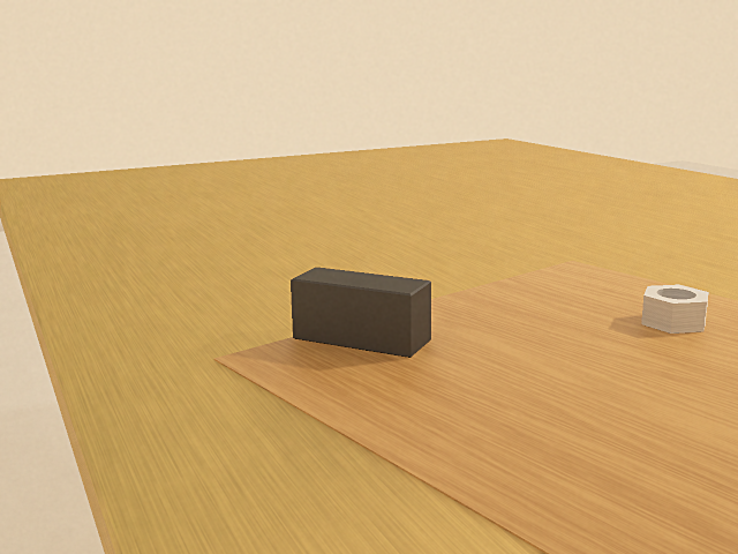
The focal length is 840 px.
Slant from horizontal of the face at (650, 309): 90°
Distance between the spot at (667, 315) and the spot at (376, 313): 189mm
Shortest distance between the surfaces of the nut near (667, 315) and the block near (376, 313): 143mm
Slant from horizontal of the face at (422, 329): 90°
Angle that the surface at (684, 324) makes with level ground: 90°
